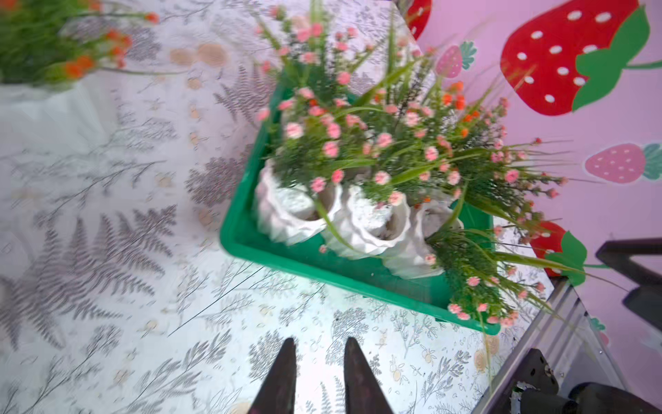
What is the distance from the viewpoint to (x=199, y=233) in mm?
258

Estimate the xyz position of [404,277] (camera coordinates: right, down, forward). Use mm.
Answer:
(116, 87, 332)

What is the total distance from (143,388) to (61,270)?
0.124m

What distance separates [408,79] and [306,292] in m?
0.242

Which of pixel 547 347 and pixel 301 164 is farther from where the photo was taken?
pixel 547 347

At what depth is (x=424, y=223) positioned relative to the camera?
29.5cm

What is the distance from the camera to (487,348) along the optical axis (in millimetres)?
366

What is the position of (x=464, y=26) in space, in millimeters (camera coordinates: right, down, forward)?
(305, -378, 499)

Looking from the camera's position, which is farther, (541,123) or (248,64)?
(541,123)

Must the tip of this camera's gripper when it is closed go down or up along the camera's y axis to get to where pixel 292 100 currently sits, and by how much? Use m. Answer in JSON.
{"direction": "up", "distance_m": 0.130}

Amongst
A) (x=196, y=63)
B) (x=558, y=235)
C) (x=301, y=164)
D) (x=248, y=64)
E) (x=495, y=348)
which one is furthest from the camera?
(x=558, y=235)

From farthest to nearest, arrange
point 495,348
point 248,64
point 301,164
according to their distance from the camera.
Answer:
point 495,348 > point 248,64 > point 301,164

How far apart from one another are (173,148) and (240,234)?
0.123 m

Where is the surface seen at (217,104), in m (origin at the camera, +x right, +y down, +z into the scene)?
(-0.141, -0.135, 0.305)

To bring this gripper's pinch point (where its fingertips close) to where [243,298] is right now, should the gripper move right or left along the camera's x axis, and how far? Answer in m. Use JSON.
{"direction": "left", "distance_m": 0.090}

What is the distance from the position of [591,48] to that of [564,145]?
146 mm

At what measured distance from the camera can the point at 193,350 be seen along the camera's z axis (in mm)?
228

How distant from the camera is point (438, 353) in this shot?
329 millimetres

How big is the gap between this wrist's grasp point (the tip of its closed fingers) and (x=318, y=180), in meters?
0.116

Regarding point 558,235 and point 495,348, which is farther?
point 558,235

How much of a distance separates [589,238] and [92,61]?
0.773 metres

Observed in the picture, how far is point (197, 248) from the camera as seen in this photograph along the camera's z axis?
25.3 cm

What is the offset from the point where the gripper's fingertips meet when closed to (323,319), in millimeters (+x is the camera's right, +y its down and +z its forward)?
(-1, 71, 187)

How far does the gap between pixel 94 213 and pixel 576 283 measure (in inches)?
33.11

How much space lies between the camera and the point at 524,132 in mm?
483

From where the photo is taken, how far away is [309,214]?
24.1cm

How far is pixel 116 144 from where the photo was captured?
0.822 feet
